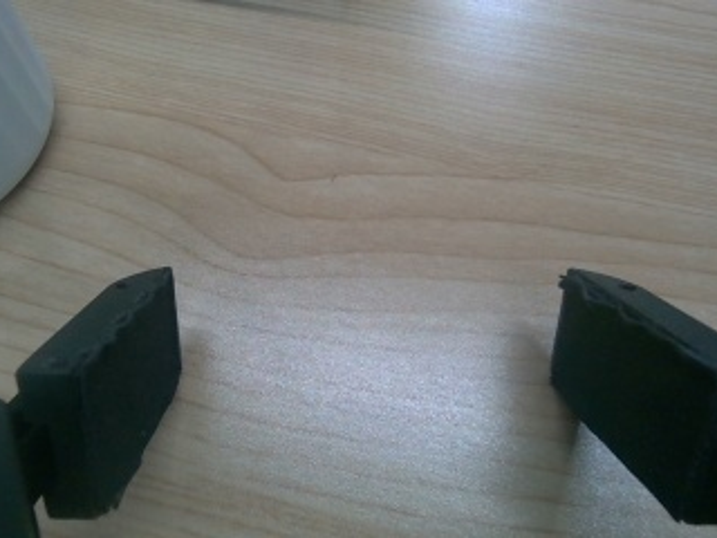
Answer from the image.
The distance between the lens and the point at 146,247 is 11.6 centimetres.
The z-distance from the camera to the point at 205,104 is 13.9 centimetres.
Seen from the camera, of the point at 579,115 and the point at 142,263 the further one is the point at 579,115.
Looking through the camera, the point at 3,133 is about 10.8 centimetres away.
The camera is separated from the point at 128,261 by 11.4 centimetres.
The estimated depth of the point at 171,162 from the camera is 12.8 centimetres.
